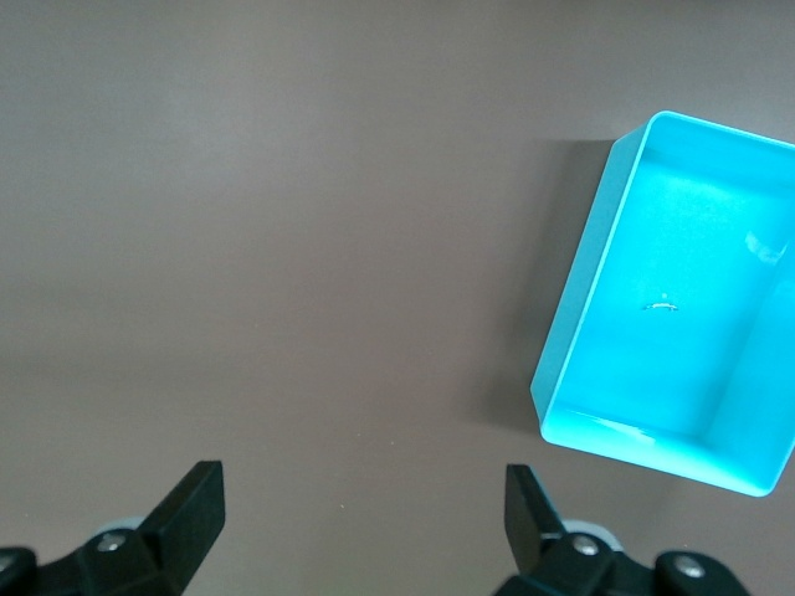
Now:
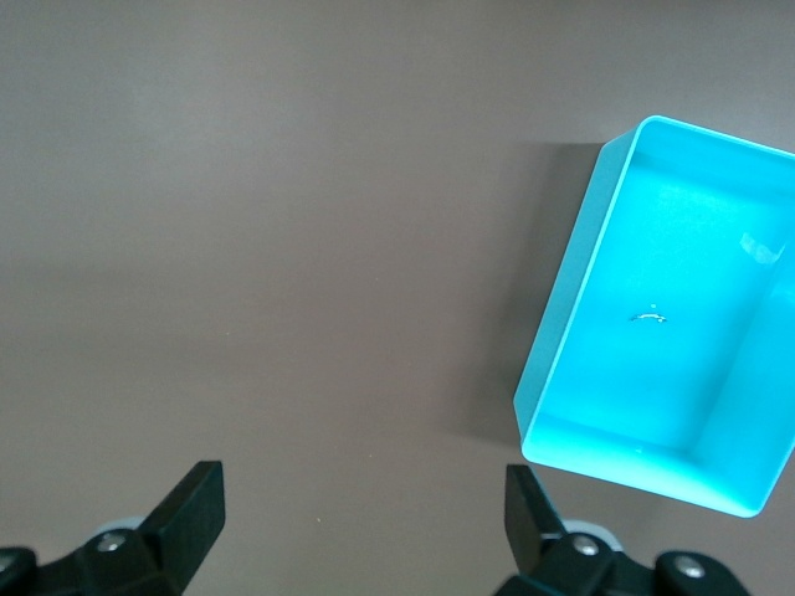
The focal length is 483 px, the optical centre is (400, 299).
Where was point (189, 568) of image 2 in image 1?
on the gripper
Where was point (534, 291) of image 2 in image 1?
[550, 282]
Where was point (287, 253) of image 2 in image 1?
[313, 249]
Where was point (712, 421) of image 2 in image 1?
[723, 407]
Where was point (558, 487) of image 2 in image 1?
[576, 469]
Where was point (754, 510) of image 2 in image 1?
[766, 490]
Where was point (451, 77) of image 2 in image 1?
[468, 79]
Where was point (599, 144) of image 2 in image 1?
[611, 141]
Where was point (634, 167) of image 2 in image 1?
[644, 162]
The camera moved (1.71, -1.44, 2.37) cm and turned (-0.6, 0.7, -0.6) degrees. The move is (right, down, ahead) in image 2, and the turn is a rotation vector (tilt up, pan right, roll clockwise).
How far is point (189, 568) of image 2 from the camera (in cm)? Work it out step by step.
In image 1: it moves with the camera, so can't triangulate
Estimated depth ~ 12.6 cm
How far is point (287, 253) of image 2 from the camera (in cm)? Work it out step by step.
In image 1: (313, 249)
Lens distortion: small
With the camera's turn undone = (313, 249) rotated by (0.6, -0.7, 0.6) degrees = (307, 243)
Disparity in x = 307 - 287 = 20 px
Pixels from centre = 307 - 400 = -93 px
Depth = (focal length * move right - pixels from centre * move ahead) / disparity = (483 * 1.71 - (-93) * 2.37) / 20 = (825.93 - (-220.41)) / 20 = 1046.34 / 20 = 52.3 cm
